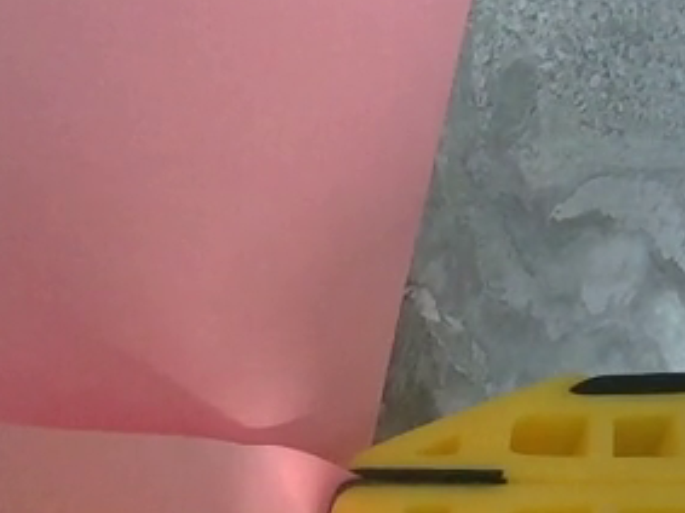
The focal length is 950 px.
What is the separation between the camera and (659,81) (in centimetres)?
18.1

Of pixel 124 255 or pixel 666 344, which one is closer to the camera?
pixel 124 255

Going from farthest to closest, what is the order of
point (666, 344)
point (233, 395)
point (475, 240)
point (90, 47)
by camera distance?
point (666, 344), point (475, 240), point (233, 395), point (90, 47)

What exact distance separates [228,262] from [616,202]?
9.1 cm

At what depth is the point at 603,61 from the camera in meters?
0.166

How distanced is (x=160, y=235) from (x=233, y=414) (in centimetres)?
2.6

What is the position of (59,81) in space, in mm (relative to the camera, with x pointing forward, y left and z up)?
(96, 28, 17)

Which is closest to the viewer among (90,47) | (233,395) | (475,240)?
(90,47)

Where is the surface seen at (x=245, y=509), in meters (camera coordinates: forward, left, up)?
(0.114, 0.012, -0.031)

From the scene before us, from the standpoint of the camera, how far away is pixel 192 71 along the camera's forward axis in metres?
0.107

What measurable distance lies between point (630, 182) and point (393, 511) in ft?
0.308

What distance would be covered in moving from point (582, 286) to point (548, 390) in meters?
0.046

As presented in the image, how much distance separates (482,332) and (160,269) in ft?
0.212

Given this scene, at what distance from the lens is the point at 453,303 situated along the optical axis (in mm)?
148

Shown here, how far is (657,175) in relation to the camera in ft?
0.616

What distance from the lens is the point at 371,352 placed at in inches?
5.35

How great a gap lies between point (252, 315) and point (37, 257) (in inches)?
1.19

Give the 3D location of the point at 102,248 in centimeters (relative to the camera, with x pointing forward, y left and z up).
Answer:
(10.2, 2.5, 0.1)

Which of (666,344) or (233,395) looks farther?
(666,344)

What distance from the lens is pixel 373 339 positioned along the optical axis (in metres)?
0.136

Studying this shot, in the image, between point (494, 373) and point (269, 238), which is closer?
point (269, 238)

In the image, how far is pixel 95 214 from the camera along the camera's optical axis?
0.332 feet

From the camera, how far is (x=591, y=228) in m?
0.173
